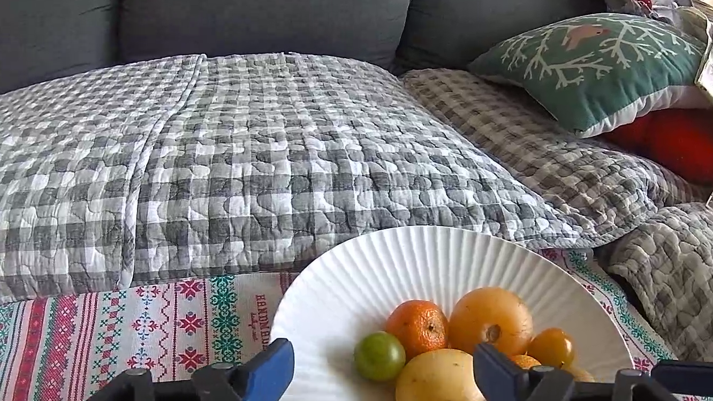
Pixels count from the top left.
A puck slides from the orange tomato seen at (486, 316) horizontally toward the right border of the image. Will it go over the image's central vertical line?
no
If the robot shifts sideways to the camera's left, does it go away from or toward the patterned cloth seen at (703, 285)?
away from
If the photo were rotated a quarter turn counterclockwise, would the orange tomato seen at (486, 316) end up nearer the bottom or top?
top
